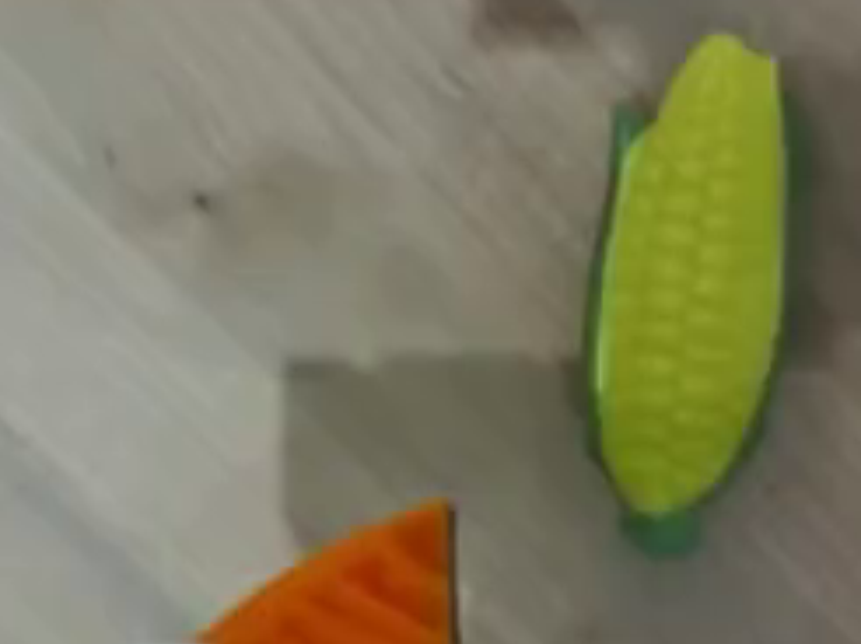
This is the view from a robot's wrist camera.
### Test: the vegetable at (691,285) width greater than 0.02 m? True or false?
true

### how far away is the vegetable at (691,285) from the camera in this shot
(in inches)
9.1 in

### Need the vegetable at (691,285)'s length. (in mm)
96 mm

